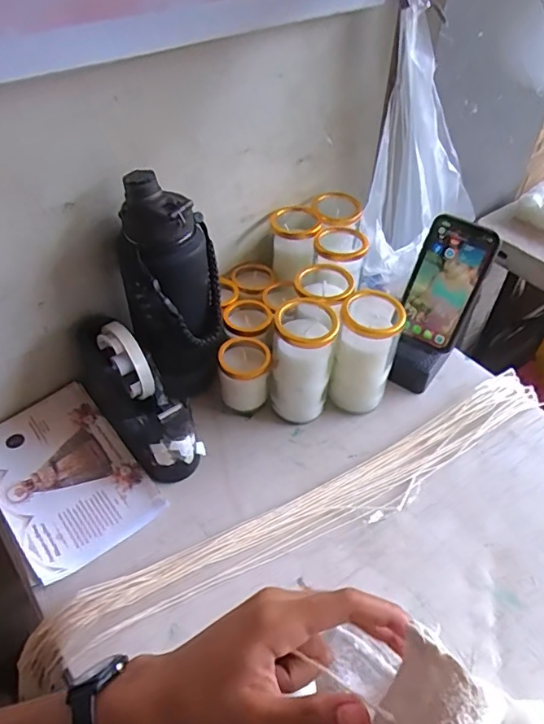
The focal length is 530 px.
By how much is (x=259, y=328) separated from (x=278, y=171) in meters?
0.215

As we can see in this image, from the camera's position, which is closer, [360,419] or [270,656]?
[270,656]

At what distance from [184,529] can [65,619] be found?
131 mm

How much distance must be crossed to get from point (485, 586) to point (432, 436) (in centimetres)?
17.1

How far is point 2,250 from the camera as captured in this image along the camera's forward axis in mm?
519

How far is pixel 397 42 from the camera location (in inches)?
24.67

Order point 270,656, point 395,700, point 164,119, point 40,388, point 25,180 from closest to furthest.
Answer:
1. point 395,700
2. point 270,656
3. point 25,180
4. point 164,119
5. point 40,388

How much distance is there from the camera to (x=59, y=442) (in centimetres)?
60.7

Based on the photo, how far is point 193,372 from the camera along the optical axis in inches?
25.18

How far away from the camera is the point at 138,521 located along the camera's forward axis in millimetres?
538

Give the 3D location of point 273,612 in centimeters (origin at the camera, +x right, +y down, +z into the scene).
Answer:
(0.1, 13.5, 28.4)

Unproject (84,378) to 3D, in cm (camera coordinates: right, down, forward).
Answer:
(-23.5, 2.1, 66.0)

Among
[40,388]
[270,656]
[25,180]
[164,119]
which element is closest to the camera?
[270,656]

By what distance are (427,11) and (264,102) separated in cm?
21.8

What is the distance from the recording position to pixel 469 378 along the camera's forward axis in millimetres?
690

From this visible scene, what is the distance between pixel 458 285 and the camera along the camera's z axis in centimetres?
60.8

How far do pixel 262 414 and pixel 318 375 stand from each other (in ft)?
0.346

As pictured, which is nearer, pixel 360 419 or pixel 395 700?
pixel 395 700

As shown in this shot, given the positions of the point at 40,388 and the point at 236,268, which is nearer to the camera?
the point at 40,388

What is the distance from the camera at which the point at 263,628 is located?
0.911 ft

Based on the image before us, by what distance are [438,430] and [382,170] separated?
0.350m

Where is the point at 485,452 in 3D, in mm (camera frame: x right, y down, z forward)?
(250, 106, 615)

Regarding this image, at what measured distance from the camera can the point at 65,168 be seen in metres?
0.506
